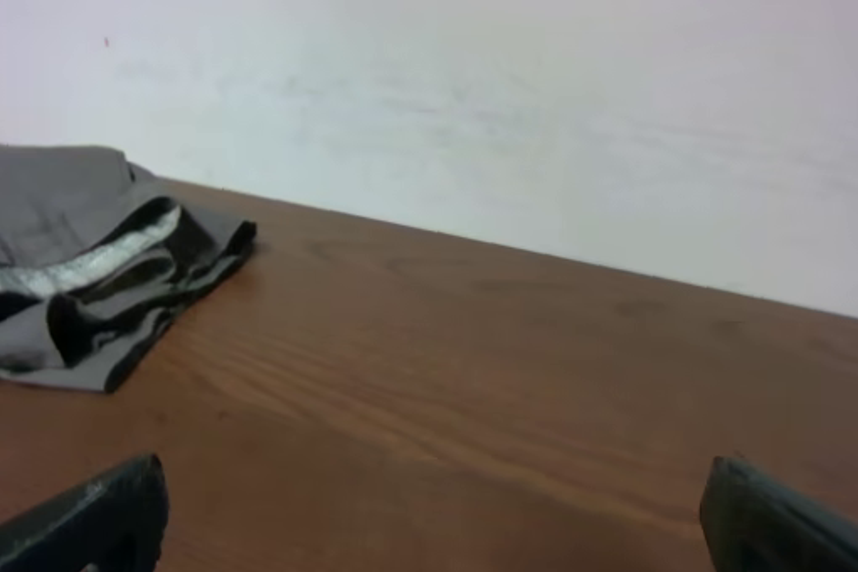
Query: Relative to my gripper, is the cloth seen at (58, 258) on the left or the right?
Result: left
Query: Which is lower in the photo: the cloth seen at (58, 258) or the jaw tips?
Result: the jaw tips
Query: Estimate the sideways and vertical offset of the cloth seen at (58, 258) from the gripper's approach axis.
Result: left: 297 millimeters; down: 76 millimeters
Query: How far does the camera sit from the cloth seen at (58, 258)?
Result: about 426 millimeters
